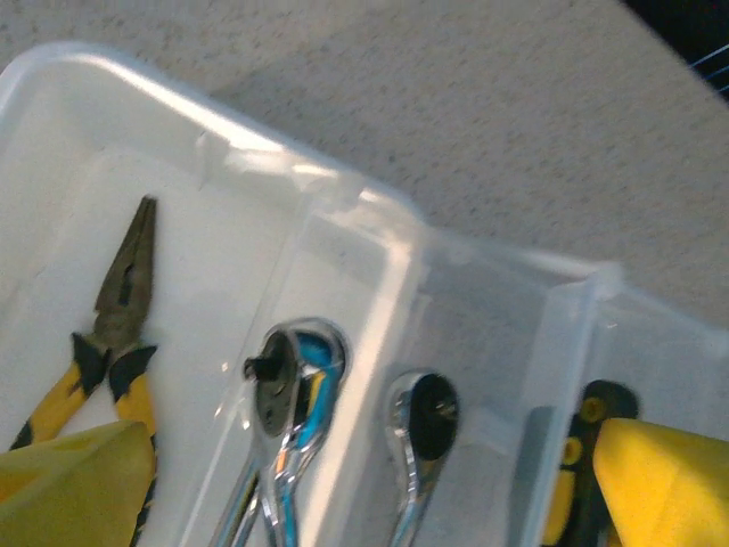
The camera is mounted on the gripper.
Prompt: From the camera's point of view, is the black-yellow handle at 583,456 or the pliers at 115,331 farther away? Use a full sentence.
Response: As for the pliers at 115,331 and the black-yellow handle at 583,456, the farther away is the pliers.

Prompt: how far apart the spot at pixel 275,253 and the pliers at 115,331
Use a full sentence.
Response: The 3D distance between the spot at pixel 275,253 and the pliers at 115,331 comes to 8.0 centimetres.

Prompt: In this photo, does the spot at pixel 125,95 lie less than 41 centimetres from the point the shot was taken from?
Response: Yes.

